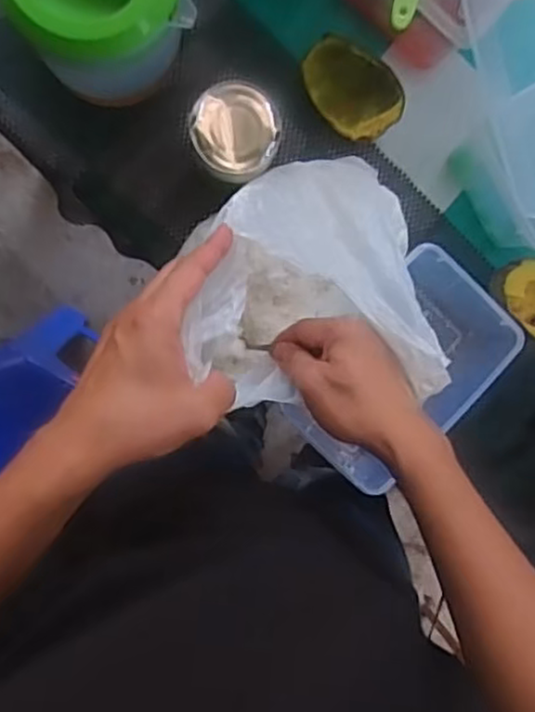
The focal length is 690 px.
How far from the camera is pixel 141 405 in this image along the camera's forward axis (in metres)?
0.37

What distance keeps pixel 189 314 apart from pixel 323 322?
11.1cm

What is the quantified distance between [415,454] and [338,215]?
0.21m

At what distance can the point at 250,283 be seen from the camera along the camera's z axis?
1.950 feet

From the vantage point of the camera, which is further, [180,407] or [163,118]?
[163,118]

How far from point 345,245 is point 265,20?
0.838 ft

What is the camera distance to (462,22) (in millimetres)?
556

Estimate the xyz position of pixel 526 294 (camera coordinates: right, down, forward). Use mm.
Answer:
(242, -57, 645)

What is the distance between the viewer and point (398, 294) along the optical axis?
0.54 meters

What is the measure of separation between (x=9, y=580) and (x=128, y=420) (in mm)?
106

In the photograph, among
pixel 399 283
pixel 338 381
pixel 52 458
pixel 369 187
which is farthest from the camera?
pixel 369 187

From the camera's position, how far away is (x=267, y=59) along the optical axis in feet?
2.14

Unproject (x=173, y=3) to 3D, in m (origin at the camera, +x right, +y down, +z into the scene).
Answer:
(-0.071, -0.265, 0.526)

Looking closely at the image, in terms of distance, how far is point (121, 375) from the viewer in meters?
0.38

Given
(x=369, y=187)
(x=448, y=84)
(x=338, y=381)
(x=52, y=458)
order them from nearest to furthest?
(x=52, y=458) < (x=338, y=381) < (x=369, y=187) < (x=448, y=84)

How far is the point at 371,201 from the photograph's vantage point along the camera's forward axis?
0.57 metres

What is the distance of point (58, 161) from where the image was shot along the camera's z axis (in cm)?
64.2

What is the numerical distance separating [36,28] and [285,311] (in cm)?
29.4

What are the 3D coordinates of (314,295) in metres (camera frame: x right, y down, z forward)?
(0.043, -0.055, 0.631)

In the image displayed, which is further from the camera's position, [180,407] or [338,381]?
[338,381]

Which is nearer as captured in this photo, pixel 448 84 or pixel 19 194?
pixel 448 84

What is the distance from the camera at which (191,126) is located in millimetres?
557

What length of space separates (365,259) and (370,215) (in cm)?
3.9
